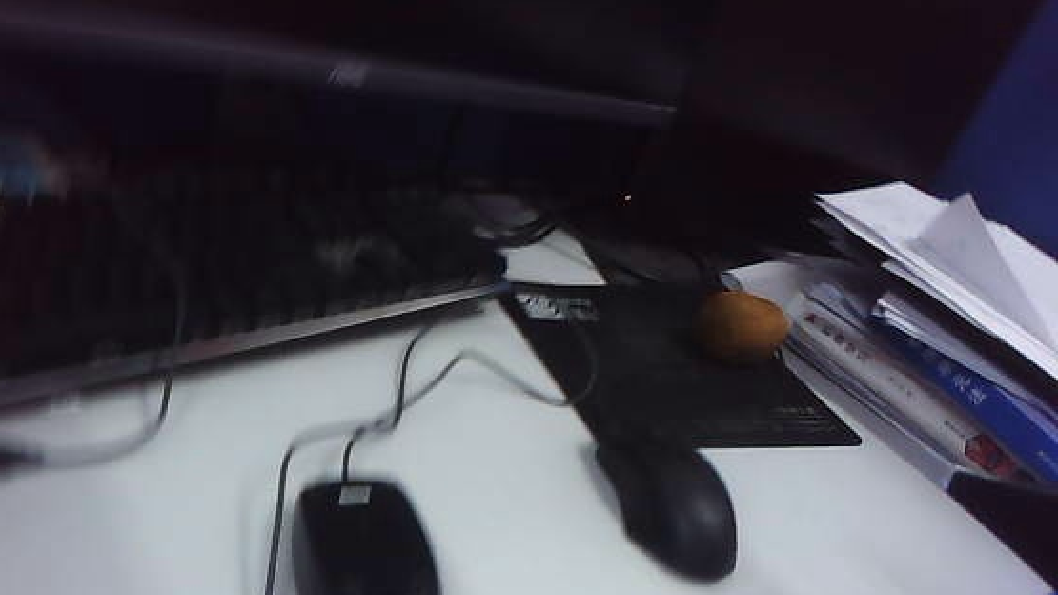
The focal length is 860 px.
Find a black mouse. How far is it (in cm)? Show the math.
Pixel: (679, 515)
Opposite edges: (648, 440), (703, 578)
Span in the image = √((703 − 648)² + (578 − 440)²) = 149 px
Physical span ≈ 8.5 cm
Depth = focal length × physical span ÷ span in the image = 860 × 8.5 ÷ 149 = 49.1 cm
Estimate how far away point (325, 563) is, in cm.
35.2
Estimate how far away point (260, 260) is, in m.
0.516
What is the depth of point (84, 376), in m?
0.425
